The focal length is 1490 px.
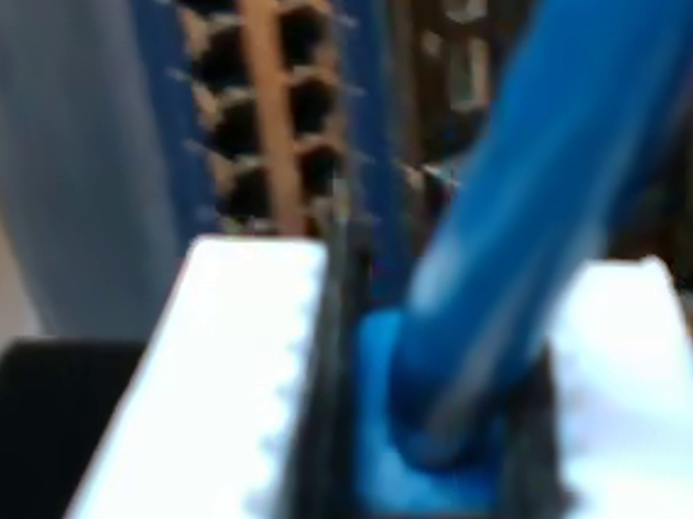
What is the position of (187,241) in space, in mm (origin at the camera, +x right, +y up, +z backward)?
(-29, 3, -278)

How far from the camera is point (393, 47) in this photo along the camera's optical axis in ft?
0.881

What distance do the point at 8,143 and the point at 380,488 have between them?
336 mm

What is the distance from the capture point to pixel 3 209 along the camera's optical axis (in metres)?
0.495

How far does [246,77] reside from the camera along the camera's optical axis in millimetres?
265

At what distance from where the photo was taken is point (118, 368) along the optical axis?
94 mm

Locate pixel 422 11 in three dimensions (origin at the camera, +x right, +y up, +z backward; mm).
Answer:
(13, 44, -264)

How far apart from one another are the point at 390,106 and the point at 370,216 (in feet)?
0.079

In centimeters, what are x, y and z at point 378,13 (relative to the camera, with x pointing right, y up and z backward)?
(0.6, 4.4, -26.7)

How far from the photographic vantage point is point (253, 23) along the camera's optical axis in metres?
0.260

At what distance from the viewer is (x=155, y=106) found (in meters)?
0.261

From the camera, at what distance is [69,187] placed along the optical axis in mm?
363

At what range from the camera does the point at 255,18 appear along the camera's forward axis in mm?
259

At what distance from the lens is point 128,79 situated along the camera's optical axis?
266 mm

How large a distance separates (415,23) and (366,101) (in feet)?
0.061

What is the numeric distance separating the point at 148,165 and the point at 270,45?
3.3 cm
